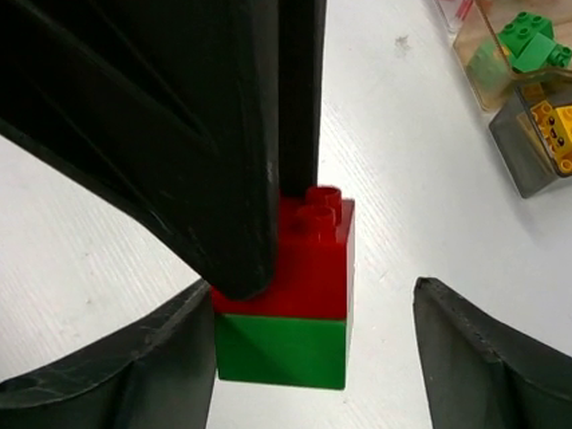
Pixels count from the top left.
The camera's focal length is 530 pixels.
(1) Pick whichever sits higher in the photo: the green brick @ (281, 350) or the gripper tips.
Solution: the gripper tips
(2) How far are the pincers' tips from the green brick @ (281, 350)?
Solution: 2.6 cm
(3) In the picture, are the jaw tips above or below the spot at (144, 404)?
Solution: above
